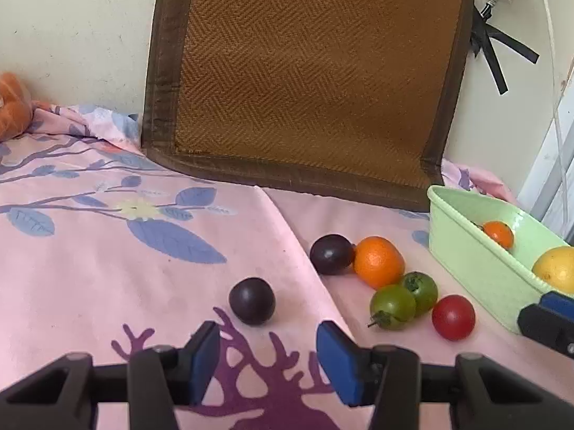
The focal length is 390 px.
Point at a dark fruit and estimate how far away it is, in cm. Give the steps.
Pixel: (251, 298)
Endpoints: (239, 282), (266, 320)
Size in pixels = sqrt((266 - 239)^2 + (320 - 282)^2) = 47 px
Real size: about 2.4 cm
Distance from the camera = focal length * real size / size in pixels = 390 * 2.4 / 47 = 19.9 cm
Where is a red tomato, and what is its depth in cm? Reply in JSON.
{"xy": [452, 317], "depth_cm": 22.4}
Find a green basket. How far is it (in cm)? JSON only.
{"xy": [499, 279], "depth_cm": 25.9}
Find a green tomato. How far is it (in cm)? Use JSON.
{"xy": [420, 284], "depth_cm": 23.5}
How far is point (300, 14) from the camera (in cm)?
37.7
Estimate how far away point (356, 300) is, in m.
0.24
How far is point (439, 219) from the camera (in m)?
0.32
